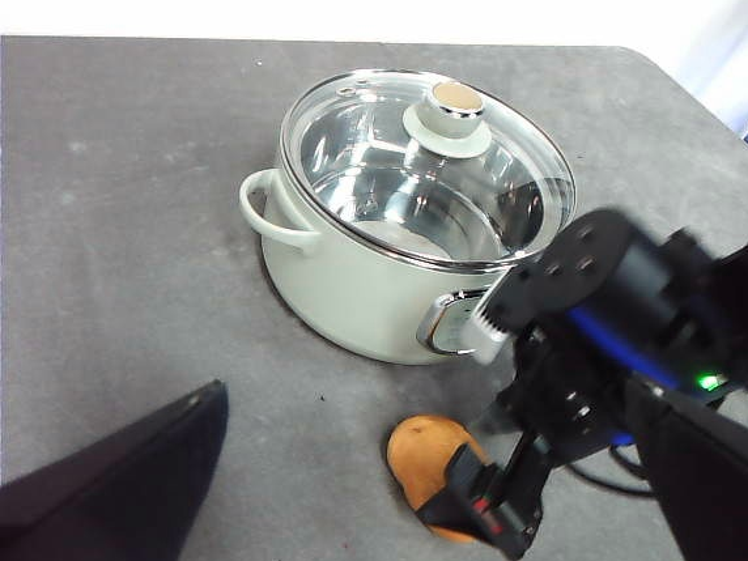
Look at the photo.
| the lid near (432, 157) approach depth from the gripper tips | 13 inches |
